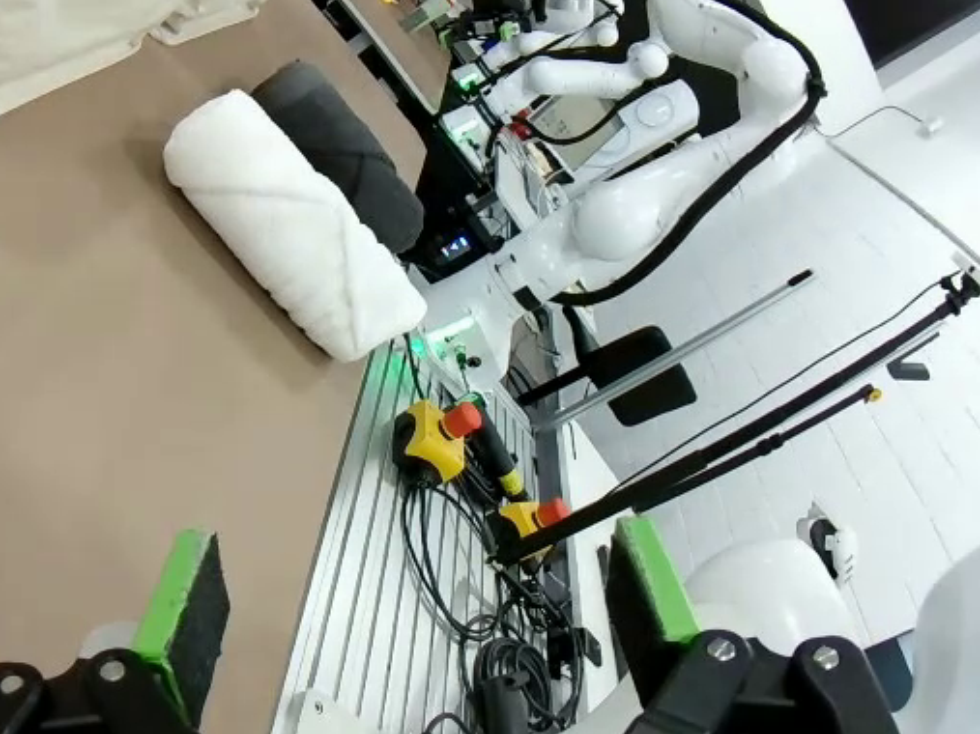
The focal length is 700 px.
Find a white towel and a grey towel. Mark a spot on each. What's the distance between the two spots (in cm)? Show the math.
White towel: pixel (288, 221), depth ≈ 45.9 cm
Grey towel: pixel (341, 149), depth ≈ 61.6 cm
Difference across the image ≈ 9.6 cm
Depth difference = 61.6 - 45.9 = 15.7 cm
Straight-line distance = sqrt(difference across the image^2 + depth difference^2) = sqrt(9.6^2 + 15.7^2) = 18.4 cm
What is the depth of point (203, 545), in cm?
12.9
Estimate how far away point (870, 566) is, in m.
1.701
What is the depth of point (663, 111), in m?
3.884
